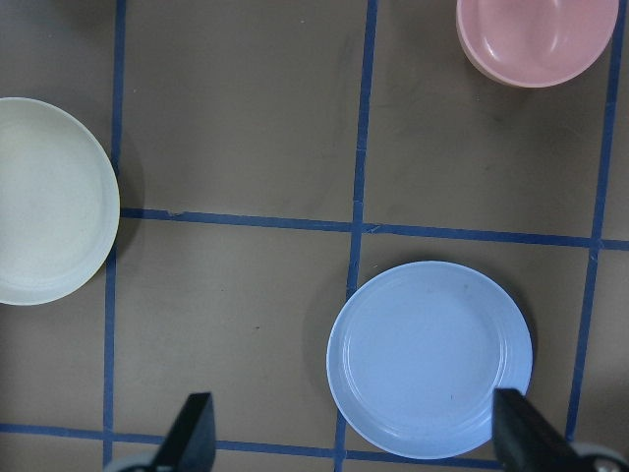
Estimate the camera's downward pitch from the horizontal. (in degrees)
85
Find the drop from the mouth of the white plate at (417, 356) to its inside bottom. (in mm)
17
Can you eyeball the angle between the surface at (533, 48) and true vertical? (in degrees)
85
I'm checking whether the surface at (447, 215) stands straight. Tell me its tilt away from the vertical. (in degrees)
90
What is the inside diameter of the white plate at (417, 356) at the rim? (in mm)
192
